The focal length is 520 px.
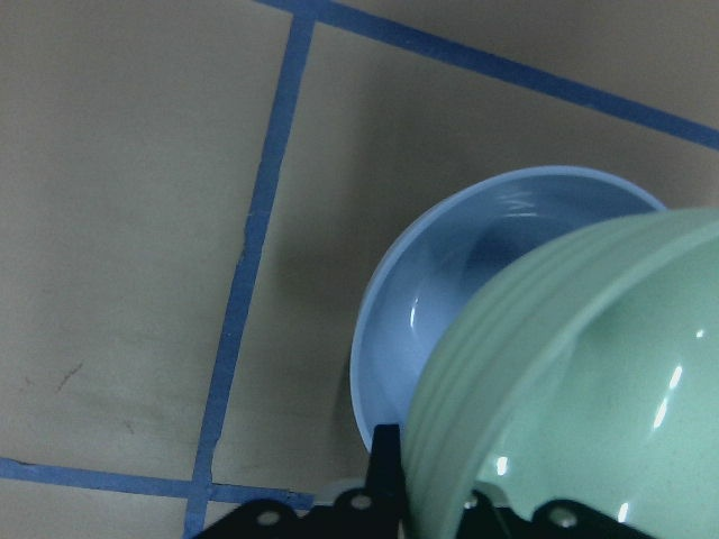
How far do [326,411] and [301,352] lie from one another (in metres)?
0.036

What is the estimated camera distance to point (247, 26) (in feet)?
0.738

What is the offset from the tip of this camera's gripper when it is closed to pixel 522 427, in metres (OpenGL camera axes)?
(0.042, 0.004, -0.017)

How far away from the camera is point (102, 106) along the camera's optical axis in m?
0.222

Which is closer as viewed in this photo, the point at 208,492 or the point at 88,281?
the point at 88,281

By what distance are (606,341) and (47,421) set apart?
0.812ft

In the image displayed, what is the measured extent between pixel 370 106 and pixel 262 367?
13.6 cm

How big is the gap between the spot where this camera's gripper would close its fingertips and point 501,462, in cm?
3.8

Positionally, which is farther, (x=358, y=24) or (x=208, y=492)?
(x=208, y=492)

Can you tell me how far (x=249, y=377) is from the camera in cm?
25.9

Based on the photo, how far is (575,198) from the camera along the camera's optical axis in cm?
20.8

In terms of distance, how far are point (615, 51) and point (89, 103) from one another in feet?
0.803

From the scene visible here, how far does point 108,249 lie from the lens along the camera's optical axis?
23.5cm

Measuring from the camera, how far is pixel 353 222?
9.84 inches

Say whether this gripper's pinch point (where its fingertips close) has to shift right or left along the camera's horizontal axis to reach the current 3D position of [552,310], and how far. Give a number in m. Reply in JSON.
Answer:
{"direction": "right", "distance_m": 0.028}

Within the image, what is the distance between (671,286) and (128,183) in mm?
215

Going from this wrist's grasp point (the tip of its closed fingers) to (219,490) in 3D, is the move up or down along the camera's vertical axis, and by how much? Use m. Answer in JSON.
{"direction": "down", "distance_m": 0.056}

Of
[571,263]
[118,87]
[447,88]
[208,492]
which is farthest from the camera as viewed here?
[208,492]

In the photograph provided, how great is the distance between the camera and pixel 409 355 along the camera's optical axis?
0.251 m

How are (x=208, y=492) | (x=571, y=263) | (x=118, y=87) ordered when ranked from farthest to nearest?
(x=208, y=492) → (x=118, y=87) → (x=571, y=263)

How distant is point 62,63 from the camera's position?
0.710 feet

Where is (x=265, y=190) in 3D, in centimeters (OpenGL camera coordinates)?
(-4.5, 3.8, -24.1)

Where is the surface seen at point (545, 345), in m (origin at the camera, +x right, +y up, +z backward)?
(0.037, -0.015, -0.104)

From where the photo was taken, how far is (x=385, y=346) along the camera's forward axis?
24.1cm

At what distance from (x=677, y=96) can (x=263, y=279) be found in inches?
8.99

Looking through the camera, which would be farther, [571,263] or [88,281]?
[88,281]

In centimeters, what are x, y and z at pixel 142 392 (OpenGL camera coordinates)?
(-10.7, -5.8, -25.2)
